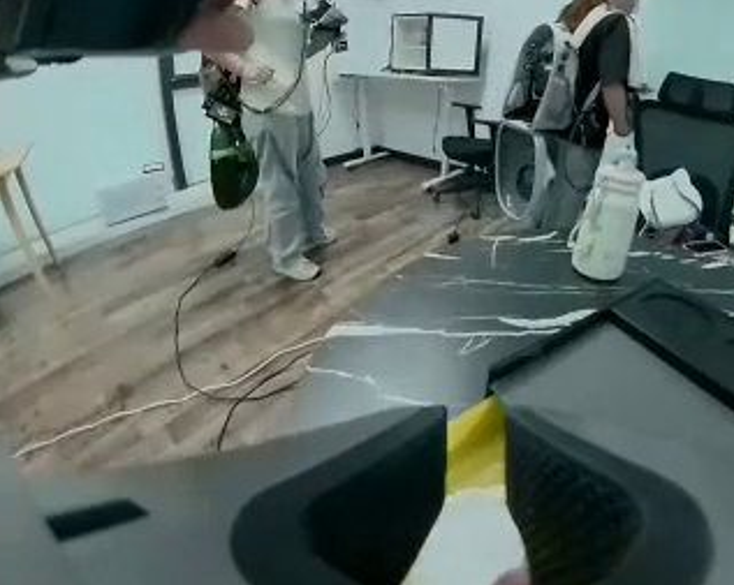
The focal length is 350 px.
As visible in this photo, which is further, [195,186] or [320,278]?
[195,186]

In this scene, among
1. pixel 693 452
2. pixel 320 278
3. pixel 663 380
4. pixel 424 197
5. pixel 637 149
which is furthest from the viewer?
pixel 424 197

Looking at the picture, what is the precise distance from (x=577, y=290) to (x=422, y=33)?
269.4 centimetres

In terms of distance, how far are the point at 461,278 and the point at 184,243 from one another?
84.26 inches

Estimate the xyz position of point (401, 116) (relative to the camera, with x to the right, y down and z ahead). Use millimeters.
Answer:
(278, -1715, 3160)

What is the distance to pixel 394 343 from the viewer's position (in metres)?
0.39

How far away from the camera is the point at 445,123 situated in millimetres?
2612

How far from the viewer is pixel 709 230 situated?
857 millimetres

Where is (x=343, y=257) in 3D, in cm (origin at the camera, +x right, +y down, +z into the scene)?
(-13.1, -19.0, 198.0)

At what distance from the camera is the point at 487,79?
7.635ft

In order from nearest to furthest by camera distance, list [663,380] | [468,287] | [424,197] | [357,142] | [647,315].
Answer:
[663,380], [647,315], [468,287], [424,197], [357,142]

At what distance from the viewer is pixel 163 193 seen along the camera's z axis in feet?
7.94

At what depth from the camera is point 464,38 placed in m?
2.07

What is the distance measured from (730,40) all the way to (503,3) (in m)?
1.65

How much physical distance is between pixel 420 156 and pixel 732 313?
3.22m

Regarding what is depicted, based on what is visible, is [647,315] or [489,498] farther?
[647,315]

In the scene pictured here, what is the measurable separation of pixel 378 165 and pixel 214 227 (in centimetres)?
171.8

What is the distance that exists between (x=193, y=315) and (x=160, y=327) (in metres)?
0.15

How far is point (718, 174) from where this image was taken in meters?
0.82

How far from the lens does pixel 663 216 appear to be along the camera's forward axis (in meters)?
0.88

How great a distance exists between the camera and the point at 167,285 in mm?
1816

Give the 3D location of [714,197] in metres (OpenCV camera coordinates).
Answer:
(1.258, -0.316, 0.839)

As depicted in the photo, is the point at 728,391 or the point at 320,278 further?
the point at 320,278
